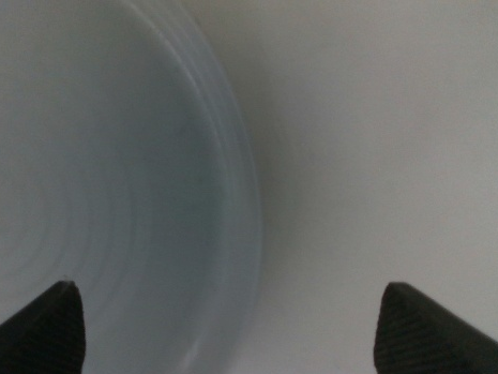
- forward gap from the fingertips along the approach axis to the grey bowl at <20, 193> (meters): 0.060
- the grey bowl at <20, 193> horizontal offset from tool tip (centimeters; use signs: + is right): -7.1
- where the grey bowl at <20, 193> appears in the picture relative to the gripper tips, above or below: above
